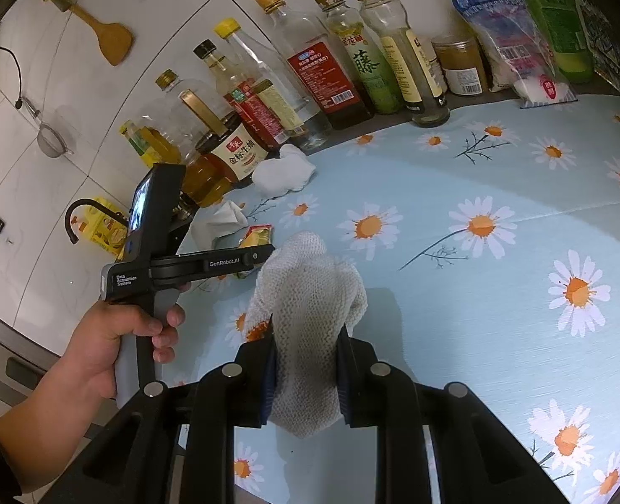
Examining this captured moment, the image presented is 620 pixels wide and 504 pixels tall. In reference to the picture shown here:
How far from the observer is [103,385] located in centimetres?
14.3

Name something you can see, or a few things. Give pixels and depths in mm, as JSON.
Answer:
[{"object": "jar", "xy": [459, 64], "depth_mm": 227}, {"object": "wrapper", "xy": [259, 234], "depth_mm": 310}, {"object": "table", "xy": [418, 183], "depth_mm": 234}]

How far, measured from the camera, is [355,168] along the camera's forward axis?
30.2cm

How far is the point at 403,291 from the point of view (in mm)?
187

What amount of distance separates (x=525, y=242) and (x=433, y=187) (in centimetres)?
10.5

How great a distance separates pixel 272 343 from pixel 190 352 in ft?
0.825

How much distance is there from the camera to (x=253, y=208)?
38.6 cm

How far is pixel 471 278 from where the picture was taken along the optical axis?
160 millimetres

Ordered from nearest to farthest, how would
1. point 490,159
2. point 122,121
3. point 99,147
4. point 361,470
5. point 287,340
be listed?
point 287,340
point 361,470
point 490,159
point 122,121
point 99,147

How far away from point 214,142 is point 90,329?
341mm

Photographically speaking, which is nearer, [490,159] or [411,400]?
[411,400]

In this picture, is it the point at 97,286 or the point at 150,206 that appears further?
the point at 97,286

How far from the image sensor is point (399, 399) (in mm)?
63

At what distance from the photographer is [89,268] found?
634 millimetres

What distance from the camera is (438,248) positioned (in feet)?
0.618

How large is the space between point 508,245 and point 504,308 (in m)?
0.050

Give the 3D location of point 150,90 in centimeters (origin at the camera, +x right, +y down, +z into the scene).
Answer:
(-32.8, -34.2, 38.2)

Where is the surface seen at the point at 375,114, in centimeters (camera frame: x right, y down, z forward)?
(10.2, -21.2, 35.0)
